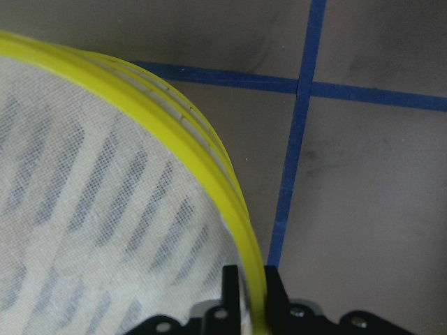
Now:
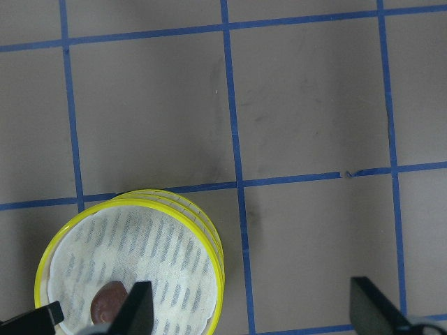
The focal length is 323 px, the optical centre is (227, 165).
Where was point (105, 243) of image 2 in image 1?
out of view
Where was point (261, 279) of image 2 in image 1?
[295, 277]
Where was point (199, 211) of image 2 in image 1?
[209, 128]
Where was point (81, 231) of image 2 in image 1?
out of view
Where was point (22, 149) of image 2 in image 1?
out of view
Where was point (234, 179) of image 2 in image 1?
[294, 75]
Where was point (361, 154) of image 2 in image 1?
out of view
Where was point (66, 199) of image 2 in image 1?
out of view
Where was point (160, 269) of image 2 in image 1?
[92, 262]
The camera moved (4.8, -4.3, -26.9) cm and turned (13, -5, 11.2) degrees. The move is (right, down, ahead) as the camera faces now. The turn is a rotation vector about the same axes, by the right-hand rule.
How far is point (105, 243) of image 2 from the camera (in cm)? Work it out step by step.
In image 1: out of view, so can't triangulate
Estimated depth: about 40.8 cm
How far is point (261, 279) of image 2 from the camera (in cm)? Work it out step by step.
In image 1: (295, 277)
Lens distortion: small
Corrected for the turn = (295, 277) rotated by (-13, 5, -11.2) degrees = (366, 350)
Parallax in x = 366 - 261 = 105 px
Pixels from centre = 366 - 227 = 139 px
Depth = (focal length * move right - pixels from centre * move ahead) / parallax = (323 * 4.8 - 139 * (-26.9)) / 105 = (1550.4 - (-3739.1)) / 105 = 5289.5 / 105 = 50.4 cm
